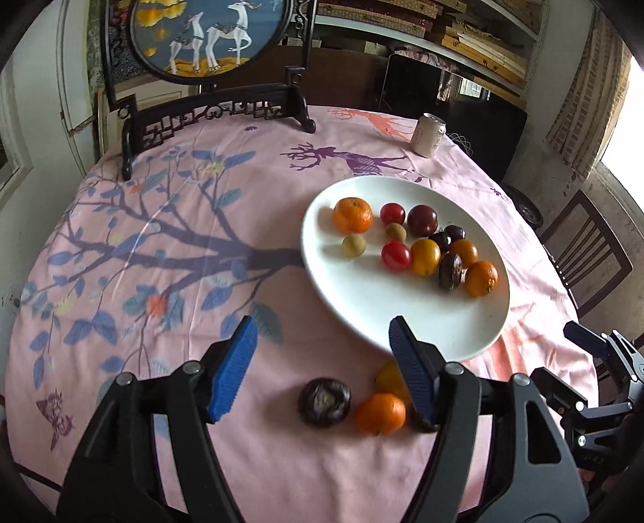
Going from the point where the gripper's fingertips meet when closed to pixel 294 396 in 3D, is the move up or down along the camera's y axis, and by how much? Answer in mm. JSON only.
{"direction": "down", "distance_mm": 78}

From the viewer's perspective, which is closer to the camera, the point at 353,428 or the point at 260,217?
the point at 353,428

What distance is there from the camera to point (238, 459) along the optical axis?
0.131 meters

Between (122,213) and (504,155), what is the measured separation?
1.782 metres

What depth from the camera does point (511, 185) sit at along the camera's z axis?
1.231 metres

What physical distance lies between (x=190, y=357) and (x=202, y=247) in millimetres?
123

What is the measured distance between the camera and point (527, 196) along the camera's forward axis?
3.748 ft

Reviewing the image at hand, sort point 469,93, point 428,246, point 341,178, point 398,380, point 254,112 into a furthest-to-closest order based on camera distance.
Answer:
point 469,93, point 254,112, point 341,178, point 428,246, point 398,380

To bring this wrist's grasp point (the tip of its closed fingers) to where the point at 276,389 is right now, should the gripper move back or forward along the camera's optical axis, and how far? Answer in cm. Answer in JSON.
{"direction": "forward", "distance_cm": 4.4}

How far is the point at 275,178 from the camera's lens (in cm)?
33.4

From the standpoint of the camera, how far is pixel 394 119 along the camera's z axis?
619mm

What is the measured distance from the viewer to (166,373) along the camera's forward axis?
0.533 ft

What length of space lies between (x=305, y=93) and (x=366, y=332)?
113.5 centimetres

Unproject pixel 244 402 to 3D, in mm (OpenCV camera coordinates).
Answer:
(-61, 116, 163)

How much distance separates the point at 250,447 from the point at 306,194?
29.1 centimetres

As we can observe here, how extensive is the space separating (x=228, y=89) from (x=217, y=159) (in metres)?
0.164

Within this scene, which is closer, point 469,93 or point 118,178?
point 118,178

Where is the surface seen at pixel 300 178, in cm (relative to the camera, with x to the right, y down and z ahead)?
(-3.0, -11.0, 34.0)

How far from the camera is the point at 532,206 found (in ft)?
3.559

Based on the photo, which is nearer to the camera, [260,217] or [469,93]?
[260,217]

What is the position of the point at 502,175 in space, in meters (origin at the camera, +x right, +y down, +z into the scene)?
(1.186, -0.524, 1.241)

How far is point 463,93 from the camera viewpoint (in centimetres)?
91.9

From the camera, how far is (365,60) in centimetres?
86.3

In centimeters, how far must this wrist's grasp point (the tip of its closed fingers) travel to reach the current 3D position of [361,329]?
6.5

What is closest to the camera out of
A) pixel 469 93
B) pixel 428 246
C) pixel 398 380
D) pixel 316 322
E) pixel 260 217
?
pixel 398 380

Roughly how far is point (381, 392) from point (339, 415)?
0.046 metres

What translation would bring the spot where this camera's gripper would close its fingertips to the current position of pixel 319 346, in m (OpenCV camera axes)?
(-0.002, 0.044, 0.073)
